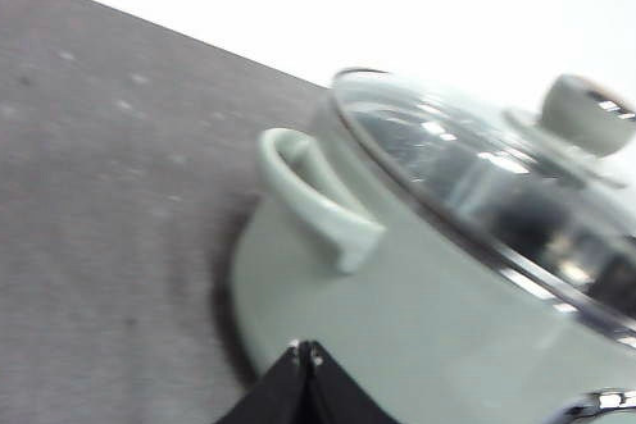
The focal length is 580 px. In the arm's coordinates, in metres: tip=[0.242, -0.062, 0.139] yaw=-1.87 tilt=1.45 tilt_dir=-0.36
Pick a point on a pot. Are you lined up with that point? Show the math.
Pot: pixel (454, 240)
Going straight down, the gripper lands: below the picture
Offset right in the picture ≈ 0.054 m
Offset up in the picture ≈ 0.082 m
Picture right, in the arm's axes = (cos(yaw), sin(yaw)) = (cos(-1.87), sin(-1.87)) = (-0.295, -0.956)
Picture up, in the arm's axes = (-sin(yaw), cos(yaw)) = (0.956, -0.295)
Move = offset right * picture right + offset up * picture up = 0.054 * (-0.295, -0.956) + 0.082 * (0.956, -0.295) = (0.062, -0.076) m
Goal = tip + move = (0.242, -0.062) + (0.062, -0.076) = (0.304, -0.138) m
Length of the move = sqrt(0.062^2 + (-0.076)^2) = 0.098 m
Lined up (within 0.02 m)? 0.098 >= 0.02, so no
